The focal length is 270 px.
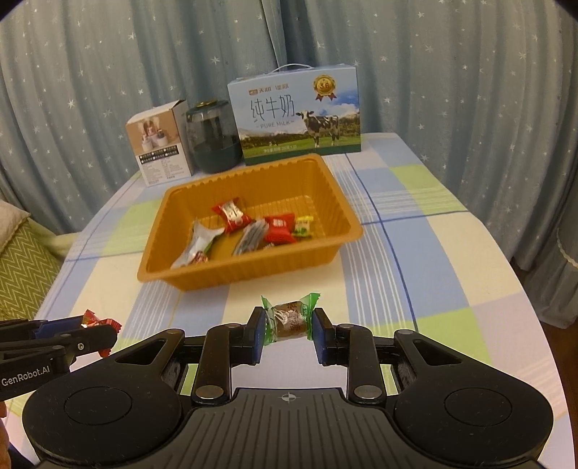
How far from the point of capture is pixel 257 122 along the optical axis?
0.54 m

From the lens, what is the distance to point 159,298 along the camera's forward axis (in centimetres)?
34.2

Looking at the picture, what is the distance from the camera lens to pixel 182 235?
0.42m

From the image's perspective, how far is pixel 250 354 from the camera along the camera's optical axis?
0.289ft

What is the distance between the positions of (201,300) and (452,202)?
1.387ft

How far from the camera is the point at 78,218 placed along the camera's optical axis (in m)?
0.97

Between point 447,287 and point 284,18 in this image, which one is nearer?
point 447,287

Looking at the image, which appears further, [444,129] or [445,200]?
[444,129]

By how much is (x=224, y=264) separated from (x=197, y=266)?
32 millimetres

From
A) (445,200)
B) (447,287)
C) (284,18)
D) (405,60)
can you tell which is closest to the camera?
(447,287)

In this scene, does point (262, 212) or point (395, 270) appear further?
point (262, 212)

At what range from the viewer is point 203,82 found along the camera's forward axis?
687 millimetres

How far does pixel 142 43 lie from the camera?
53.9 cm

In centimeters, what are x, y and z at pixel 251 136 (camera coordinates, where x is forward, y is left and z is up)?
(56.0, 8.0, 25.0)

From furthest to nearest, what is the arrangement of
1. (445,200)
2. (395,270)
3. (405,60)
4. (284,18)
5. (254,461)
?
(405,60) → (284,18) → (445,200) → (395,270) → (254,461)

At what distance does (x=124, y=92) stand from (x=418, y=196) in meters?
0.88

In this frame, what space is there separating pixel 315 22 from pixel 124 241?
2.237 ft

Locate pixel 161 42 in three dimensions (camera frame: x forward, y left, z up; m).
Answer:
(0.541, 0.363, 0.594)

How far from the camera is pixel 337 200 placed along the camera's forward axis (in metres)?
0.34

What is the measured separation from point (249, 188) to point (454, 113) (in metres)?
0.70

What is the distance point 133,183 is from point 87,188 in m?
0.46

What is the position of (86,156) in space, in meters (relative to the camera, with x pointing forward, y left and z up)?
(0.755, 0.750, 0.348)

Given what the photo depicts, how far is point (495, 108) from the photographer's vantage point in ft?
2.15
